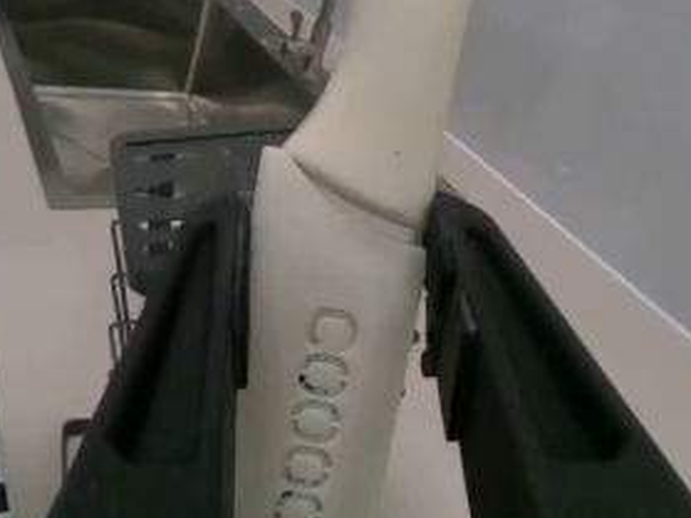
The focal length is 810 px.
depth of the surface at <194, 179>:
12.9 inches
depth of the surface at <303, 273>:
4.2 inches
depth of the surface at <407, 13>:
4.0 inches
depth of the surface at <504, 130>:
36.2 inches
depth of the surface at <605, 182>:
31.6 inches
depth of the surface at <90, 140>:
30.4 inches
